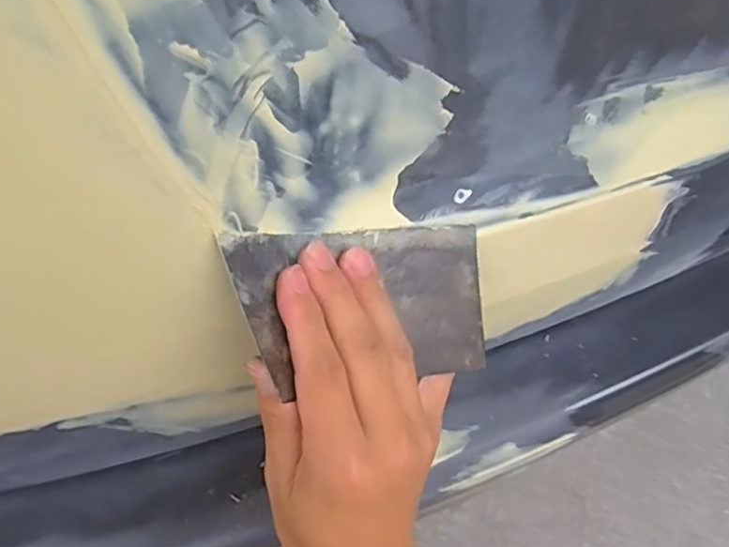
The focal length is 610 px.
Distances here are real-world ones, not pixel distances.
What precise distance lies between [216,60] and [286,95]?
35mm

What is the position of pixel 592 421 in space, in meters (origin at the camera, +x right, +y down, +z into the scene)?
(0.173, 0.112, 0.461)

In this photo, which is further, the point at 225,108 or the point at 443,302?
the point at 443,302

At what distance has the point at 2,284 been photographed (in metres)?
0.270

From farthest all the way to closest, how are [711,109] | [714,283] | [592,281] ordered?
[714,283] → [592,281] → [711,109]

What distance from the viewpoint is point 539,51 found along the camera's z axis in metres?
0.298

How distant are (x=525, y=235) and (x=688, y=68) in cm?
13.8

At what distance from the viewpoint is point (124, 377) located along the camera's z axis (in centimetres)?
30.1

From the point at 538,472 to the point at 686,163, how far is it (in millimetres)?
758

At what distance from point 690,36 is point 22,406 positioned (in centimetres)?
40.1

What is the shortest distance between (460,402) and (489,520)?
1.994ft

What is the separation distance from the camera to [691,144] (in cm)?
36.5

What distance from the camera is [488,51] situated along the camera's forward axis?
284 millimetres

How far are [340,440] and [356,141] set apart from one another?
13.2 cm

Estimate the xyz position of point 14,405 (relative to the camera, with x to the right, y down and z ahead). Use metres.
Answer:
(-0.168, 0.064, 0.294)

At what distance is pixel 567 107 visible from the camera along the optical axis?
325mm

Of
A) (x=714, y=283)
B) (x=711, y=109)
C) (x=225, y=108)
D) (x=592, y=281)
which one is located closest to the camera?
(x=225, y=108)

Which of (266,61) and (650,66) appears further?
(650,66)

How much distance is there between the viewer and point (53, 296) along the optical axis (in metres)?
0.274

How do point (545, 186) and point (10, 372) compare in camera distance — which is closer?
point (10, 372)

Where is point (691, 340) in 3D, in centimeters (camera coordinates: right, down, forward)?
(26.0, 5.3, 48.5)

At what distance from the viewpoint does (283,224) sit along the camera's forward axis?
0.275 m

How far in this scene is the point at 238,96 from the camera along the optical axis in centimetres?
23.8
